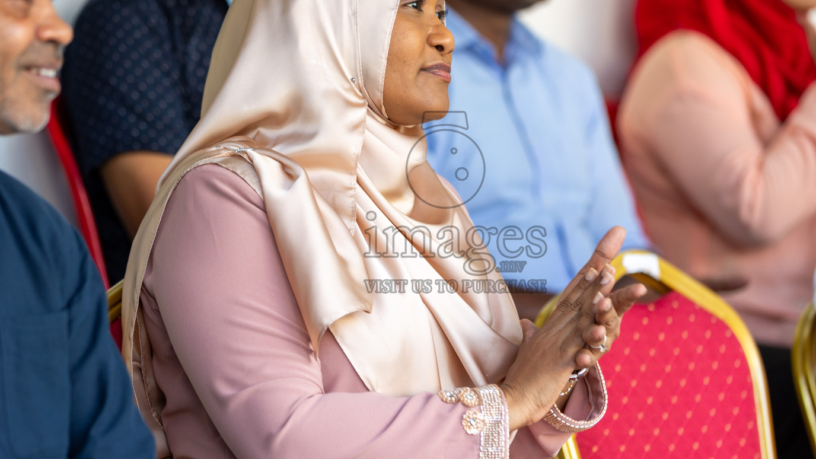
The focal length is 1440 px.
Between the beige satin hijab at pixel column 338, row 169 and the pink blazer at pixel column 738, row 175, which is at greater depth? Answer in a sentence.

Given the beige satin hijab at pixel column 338, row 169 and the pink blazer at pixel column 738, row 175, the farther one from the lens is the pink blazer.

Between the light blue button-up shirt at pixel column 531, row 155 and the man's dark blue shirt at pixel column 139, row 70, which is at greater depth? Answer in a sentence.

Given the light blue button-up shirt at pixel column 531, row 155 and the man's dark blue shirt at pixel column 139, row 70, the farther one from the lens is the light blue button-up shirt.

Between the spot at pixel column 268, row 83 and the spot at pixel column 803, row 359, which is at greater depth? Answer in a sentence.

Given the spot at pixel column 268, row 83 and the spot at pixel column 803, row 359, the farther one from the lens is the spot at pixel column 803, row 359.

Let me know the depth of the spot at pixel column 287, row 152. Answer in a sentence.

The spot at pixel column 287, row 152 appears at a camera distance of 1.22m.

